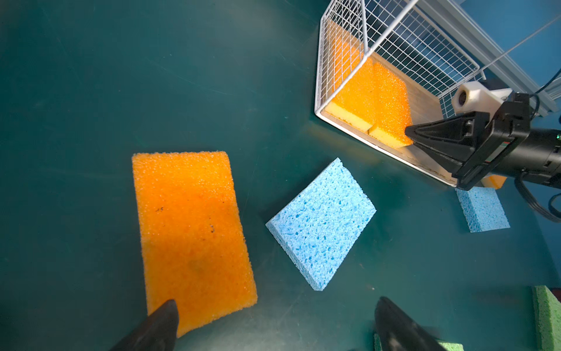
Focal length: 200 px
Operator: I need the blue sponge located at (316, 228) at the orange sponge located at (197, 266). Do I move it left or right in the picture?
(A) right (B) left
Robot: (B) left
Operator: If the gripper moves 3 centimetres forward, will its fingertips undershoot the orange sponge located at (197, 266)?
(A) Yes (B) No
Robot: (A) Yes
